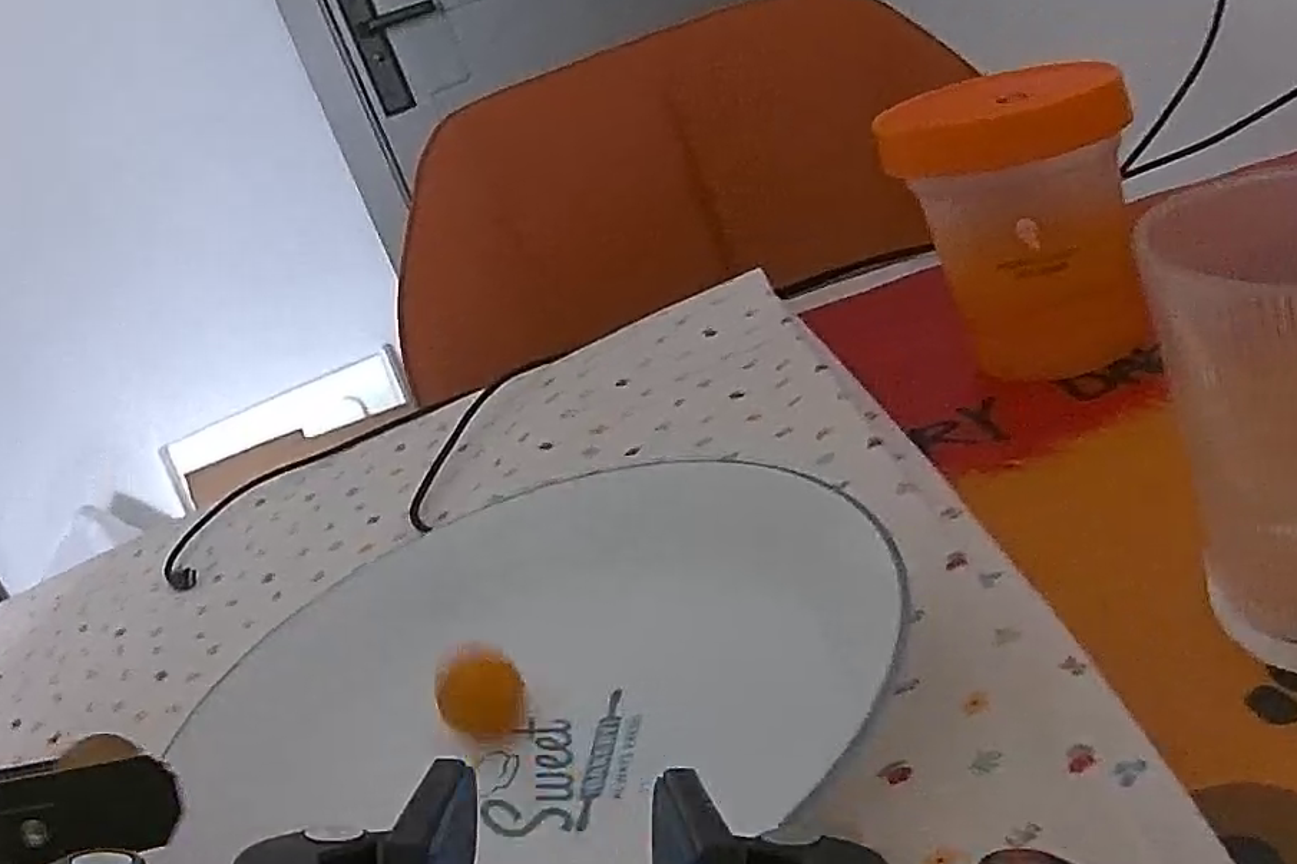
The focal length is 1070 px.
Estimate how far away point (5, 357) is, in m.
1.741
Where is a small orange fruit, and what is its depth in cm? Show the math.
Location: (482, 695)
Edges: (481, 645), (481, 740)
Size in the image = 740 - 645 = 95 px
True size ~ 2.6 cm
Distance from the camera = focal length * true size / size in the image = 1070 * 2.6 / 95 = 29.3 cm
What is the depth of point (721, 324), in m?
0.542
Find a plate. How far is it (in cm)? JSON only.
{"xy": [712, 616], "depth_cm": 29.4}
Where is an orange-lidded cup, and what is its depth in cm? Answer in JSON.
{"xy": [1008, 158], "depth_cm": 32.8}
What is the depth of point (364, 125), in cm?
161.8
